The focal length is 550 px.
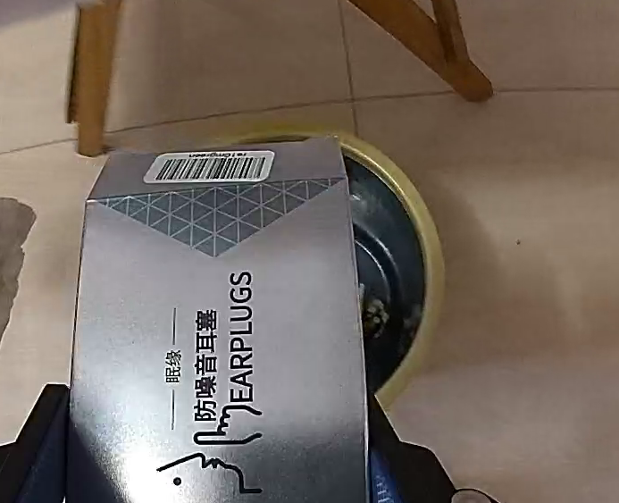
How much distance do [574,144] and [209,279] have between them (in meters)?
0.641

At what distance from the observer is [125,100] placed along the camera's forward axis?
70.4cm

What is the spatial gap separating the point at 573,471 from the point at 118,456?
24.87 inches

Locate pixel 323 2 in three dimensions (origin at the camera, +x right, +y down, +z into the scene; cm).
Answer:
(3.0, -33.9, 69.5)

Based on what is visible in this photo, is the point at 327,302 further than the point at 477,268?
No

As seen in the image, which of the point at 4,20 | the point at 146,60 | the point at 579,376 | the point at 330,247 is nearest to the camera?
the point at 330,247

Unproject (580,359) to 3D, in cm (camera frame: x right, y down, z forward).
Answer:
(32.6, 12.2, 58.4)

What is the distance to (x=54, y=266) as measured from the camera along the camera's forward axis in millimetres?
684

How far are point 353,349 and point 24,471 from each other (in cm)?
6.5

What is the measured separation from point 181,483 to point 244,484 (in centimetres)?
1.1

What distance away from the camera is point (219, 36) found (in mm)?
705

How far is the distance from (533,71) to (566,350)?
1.131 feet

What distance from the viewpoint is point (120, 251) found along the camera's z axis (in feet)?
0.368

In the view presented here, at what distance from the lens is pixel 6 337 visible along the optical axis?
2.221 feet

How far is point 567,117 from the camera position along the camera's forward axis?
0.629 meters

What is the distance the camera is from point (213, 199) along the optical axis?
0.119m

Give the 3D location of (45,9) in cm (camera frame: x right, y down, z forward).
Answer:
(-9.0, -8.8, 16.4)

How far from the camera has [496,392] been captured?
23.34 inches

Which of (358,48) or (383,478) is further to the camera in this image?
(358,48)

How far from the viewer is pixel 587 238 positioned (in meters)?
0.604

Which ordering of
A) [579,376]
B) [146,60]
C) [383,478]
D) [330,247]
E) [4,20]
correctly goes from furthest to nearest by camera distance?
[146,60] → [579,376] → [4,20] → [330,247] → [383,478]

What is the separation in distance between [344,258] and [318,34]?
643mm

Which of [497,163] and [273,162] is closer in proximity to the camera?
[273,162]
